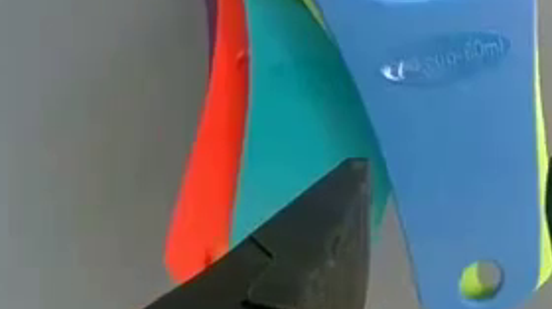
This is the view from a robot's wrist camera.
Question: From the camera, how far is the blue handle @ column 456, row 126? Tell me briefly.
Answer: Maybe 11.9 cm.

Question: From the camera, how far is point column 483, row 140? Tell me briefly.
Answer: Maybe 12.0 cm.

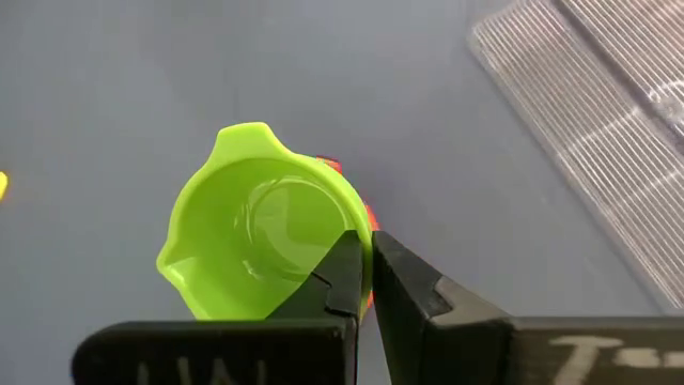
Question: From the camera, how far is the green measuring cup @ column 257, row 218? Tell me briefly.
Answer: Maybe 13.3 cm.

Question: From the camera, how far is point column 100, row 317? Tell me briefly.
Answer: Maybe 22.8 cm.

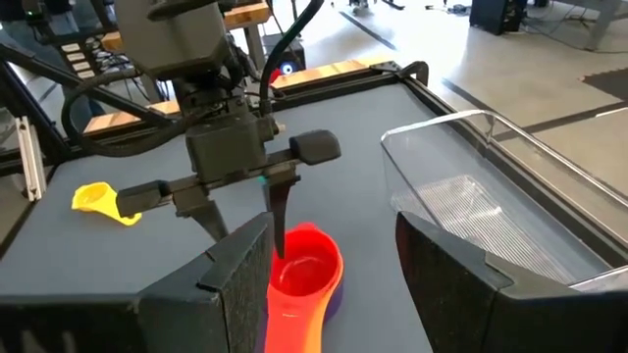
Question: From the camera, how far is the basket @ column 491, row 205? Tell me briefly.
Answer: Maybe 41.3 cm.

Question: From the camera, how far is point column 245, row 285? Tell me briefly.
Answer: Maybe 7.3 cm.

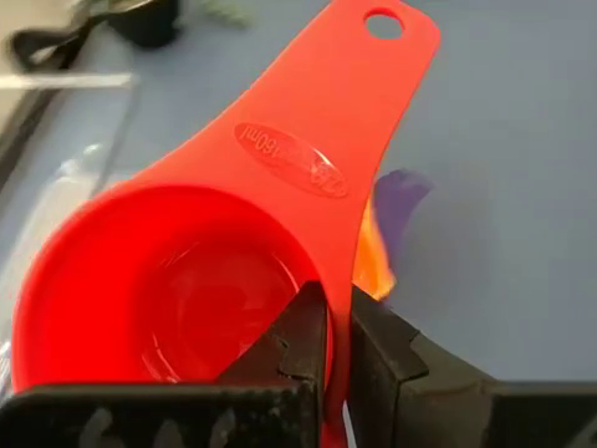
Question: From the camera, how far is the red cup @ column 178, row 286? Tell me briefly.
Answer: Maybe 13.0 cm.

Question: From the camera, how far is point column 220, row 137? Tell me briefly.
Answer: Maybe 11.4 cm.

